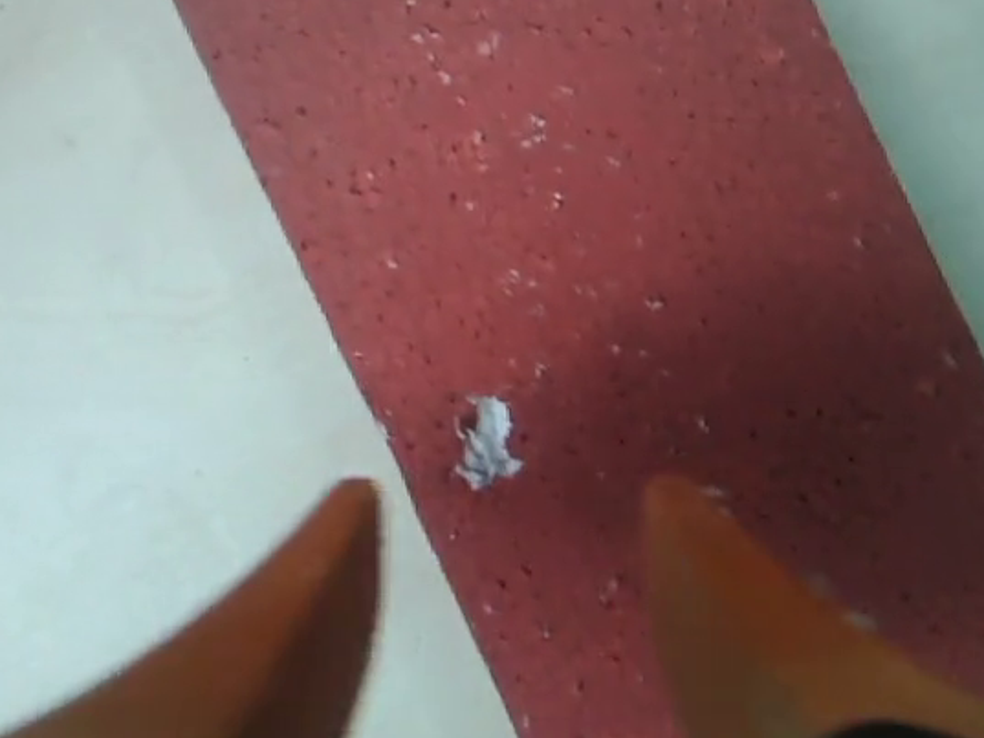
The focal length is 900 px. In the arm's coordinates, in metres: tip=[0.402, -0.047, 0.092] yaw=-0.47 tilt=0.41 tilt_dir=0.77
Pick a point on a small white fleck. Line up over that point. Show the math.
Small white fleck: pixel (486, 442)
Where the gripper would land: (474, 486)
Error right in the picture: about 0.003 m
Error up in the picture: about 0.008 m
Picture right, in the arm's axes = (cos(yaw), sin(yaw)) = (cos(-0.47), sin(-0.47)) = (0.892, -0.453)
Picture up, in the arm's axes = (-sin(yaw), cos(yaw)) = (0.453, 0.892)
Move = error right * picture right + error up * picture up = 0.003 * (0.892, -0.453) + 0.008 * (0.453, 0.892) = (0.006, 0.006) m
Target = tip + move = (0.402, -0.047) + (0.006, 0.006) = (0.408, -0.041) m
Distance to move = sqrt(0.006^2 + 0.006^2) = 0.008 m
Lined up before the move (within 0.02 m)? 0.008 < 0.02, so yes
